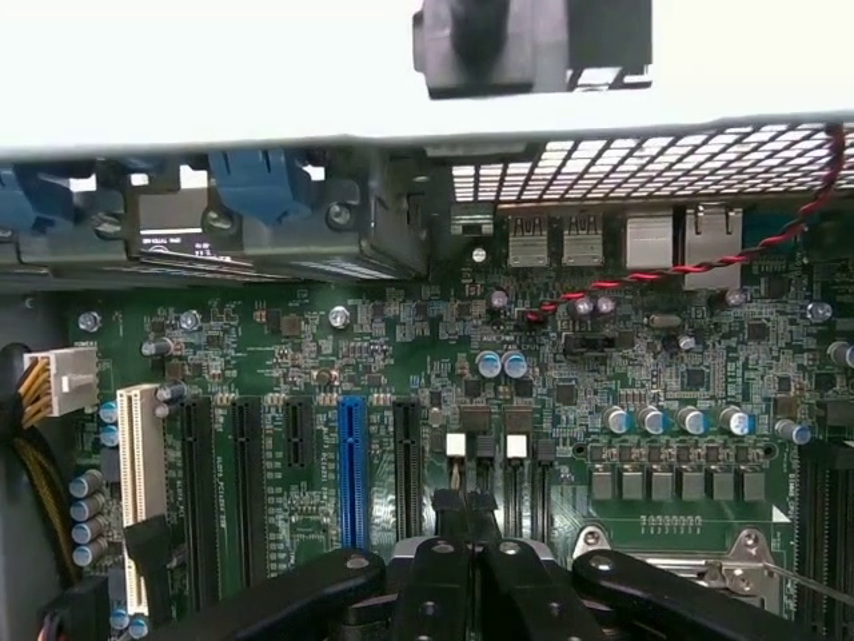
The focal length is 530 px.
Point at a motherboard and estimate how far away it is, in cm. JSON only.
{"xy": [630, 419], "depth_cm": 18.3}
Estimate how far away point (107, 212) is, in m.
0.088
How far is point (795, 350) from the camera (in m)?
0.184
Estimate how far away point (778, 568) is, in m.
0.184
